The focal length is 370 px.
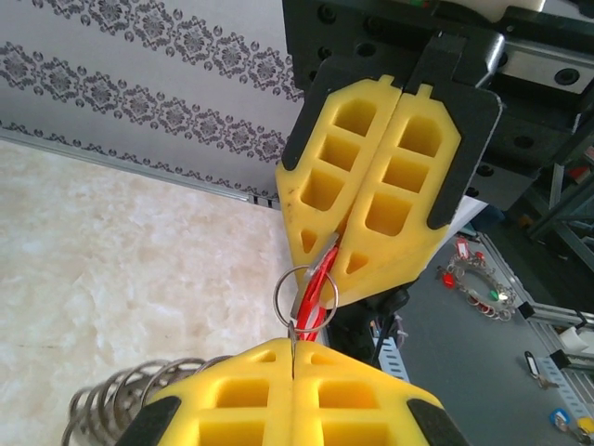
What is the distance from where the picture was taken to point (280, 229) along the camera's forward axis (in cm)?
64.6

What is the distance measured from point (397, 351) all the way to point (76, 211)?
1.652 feet

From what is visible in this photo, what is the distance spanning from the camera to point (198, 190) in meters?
0.632

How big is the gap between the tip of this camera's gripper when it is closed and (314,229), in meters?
0.035

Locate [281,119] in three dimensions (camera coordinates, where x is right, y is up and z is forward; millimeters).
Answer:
(-16, 192, 660)

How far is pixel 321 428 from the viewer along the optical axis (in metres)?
0.057

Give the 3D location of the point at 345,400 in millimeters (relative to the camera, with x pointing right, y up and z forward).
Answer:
(11, -36, 74)

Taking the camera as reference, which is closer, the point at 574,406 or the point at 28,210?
the point at 28,210

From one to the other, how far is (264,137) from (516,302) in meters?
0.644

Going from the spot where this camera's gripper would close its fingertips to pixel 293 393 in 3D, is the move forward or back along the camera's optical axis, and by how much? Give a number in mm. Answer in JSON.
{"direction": "back", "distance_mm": 28}

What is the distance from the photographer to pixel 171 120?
63.8 cm

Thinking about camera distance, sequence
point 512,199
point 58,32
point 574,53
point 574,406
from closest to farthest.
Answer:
point 574,53, point 512,199, point 58,32, point 574,406

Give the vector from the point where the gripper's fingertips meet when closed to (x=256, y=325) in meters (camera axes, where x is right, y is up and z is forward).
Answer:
(-0.046, -0.097, 0.388)

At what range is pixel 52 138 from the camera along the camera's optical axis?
2.080 ft

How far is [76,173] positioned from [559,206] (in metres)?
3.851

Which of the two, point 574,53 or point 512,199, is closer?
point 574,53

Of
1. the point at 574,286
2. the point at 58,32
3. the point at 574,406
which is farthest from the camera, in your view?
the point at 574,286

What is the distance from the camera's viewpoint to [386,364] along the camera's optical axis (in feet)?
1.714

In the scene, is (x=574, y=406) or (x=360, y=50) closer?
(x=360, y=50)

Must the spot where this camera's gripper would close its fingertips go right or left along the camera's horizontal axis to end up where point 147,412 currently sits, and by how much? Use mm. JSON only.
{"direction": "left", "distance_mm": 25}

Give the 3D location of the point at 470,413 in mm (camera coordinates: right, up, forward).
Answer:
(260, -271, 524)

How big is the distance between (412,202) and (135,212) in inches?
20.14

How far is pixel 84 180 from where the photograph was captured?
0.541 m

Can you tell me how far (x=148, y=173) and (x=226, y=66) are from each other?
9.03 inches

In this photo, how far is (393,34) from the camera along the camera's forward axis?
0.111 m

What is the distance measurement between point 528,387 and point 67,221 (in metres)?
0.766

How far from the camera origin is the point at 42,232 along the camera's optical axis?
45.0 centimetres
